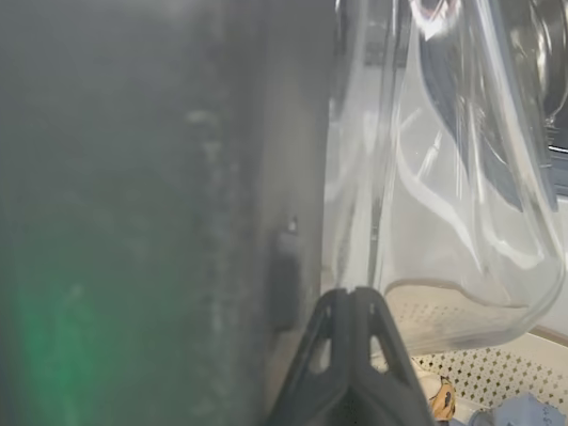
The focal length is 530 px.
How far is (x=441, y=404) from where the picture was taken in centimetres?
53.6

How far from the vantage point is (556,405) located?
1.817 feet

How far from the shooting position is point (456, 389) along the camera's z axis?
0.626m

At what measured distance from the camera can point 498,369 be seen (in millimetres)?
590
